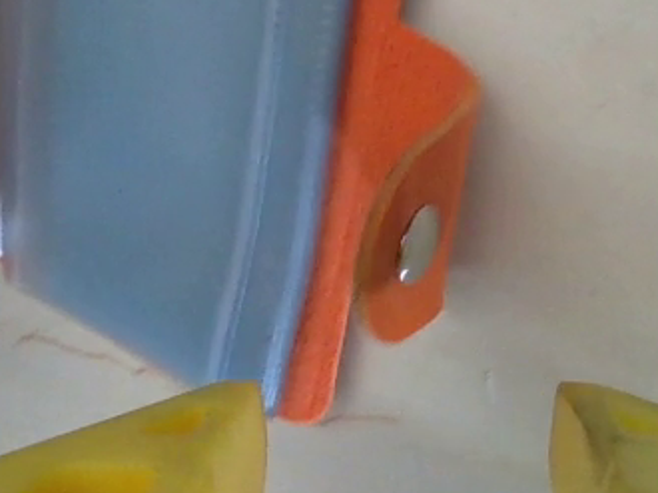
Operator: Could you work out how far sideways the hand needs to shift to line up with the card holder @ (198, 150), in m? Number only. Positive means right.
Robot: -0.033
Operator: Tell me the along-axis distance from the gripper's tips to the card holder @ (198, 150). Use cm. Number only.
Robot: 4.1
